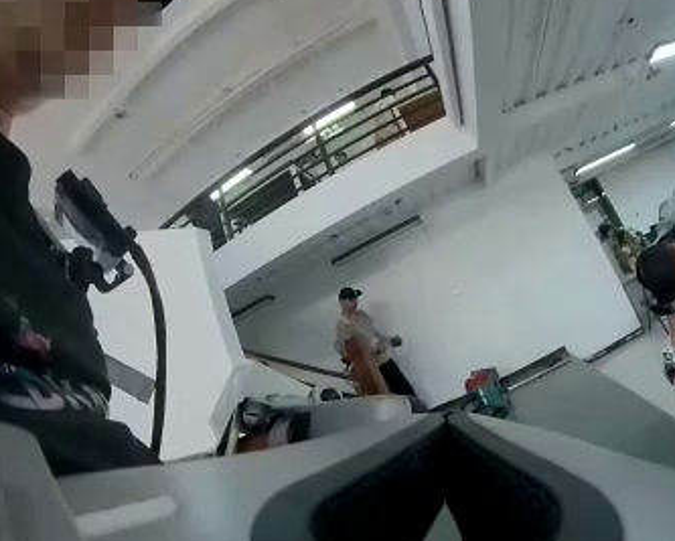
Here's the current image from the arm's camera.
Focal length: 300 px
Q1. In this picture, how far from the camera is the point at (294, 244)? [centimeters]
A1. 335.9 centimeters

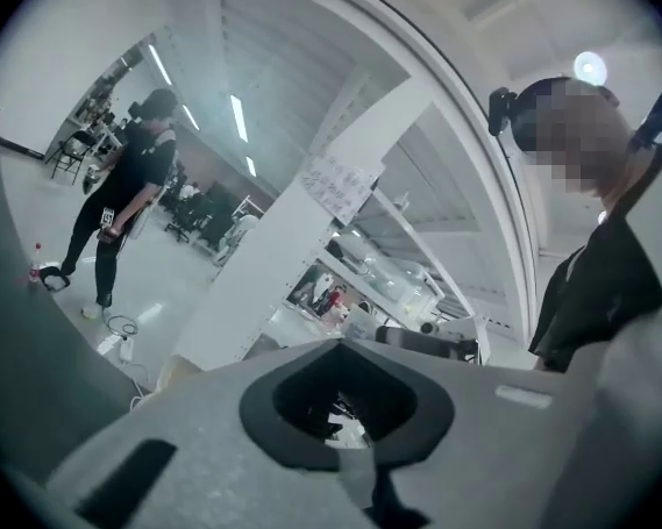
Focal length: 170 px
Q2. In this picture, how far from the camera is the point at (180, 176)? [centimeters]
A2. 388.3 centimeters

